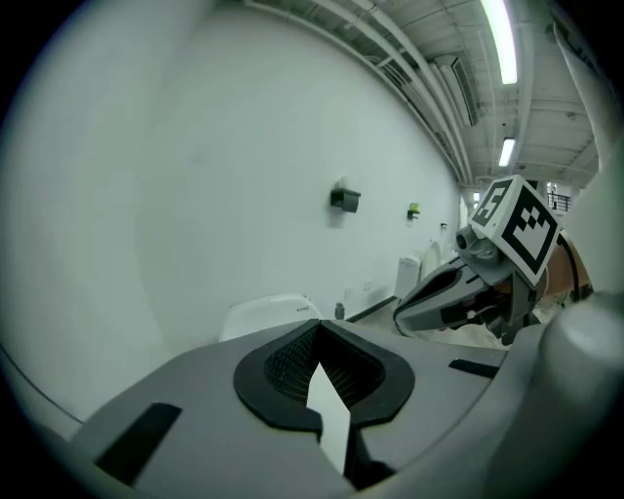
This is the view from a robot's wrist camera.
Query: please estimate depth for the toilet @ column 265, row 315
Result: 48.8cm
Query: How far back from the lens is the surface at column 452, row 274?
Result: 14.1cm
Query: What depth does the camera see the surface at column 388, row 123 at?
Result: 110.1cm
Query: Is the distance from the camera to the surface at column 258, row 269 greater than the distance to the surface at column 309, row 301?
Result: yep
Query: Going by depth from the camera, is the surface at column 350, row 241 the nearer one relative to the surface at column 188, row 279?
Result: nope
